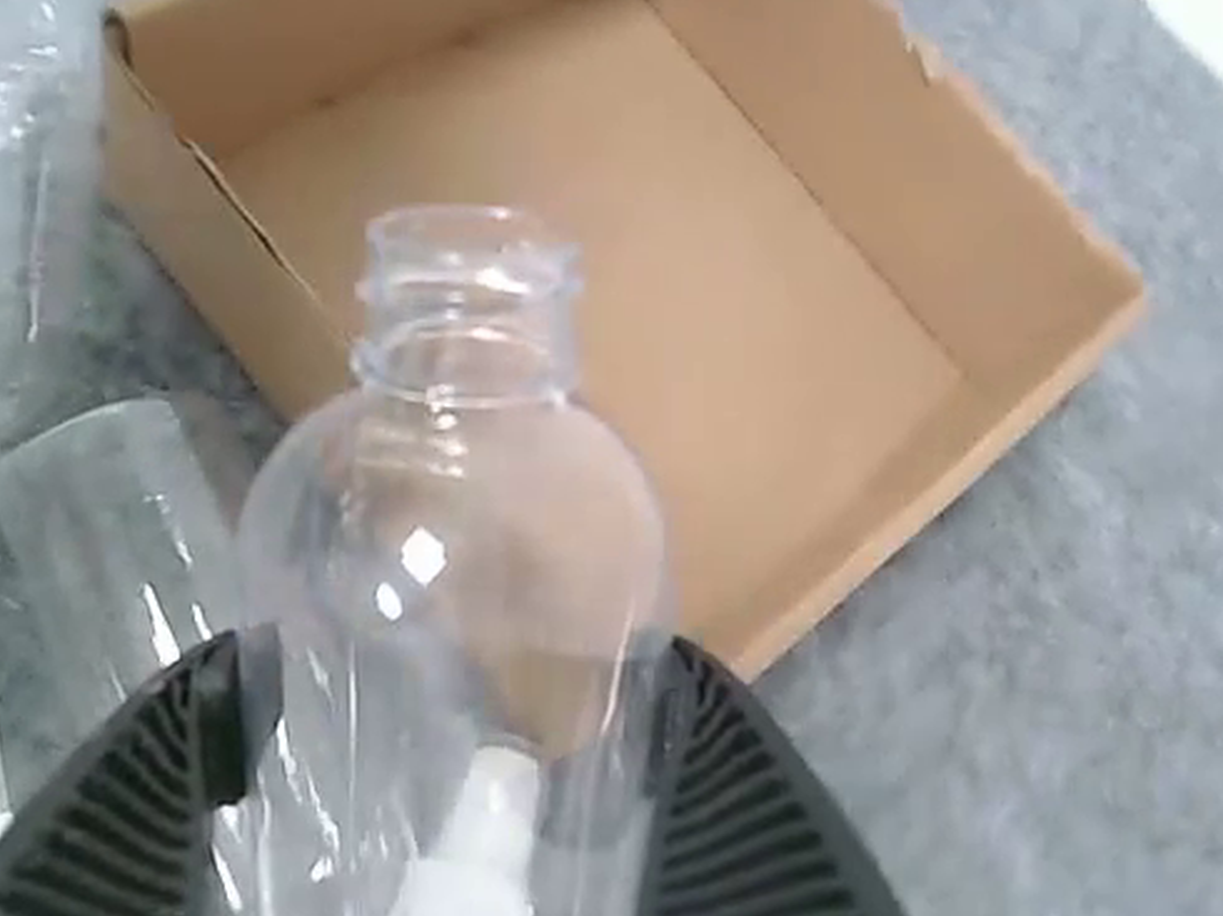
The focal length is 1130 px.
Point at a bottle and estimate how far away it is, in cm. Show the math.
Pixel: (450, 537)
Edge pixels: (248, 633), (667, 633)
Size in pixels = 667 - 248 = 419 px
Physical size ≈ 4.6 cm
Distance = focal length * physical size / size in pixels = 1130 * 4.6 / 419 = 12.4 cm
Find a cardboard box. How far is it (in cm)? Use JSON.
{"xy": [844, 293], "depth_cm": 28.1}
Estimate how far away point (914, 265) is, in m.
0.276
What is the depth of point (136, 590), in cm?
21.1
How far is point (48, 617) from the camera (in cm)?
20.6
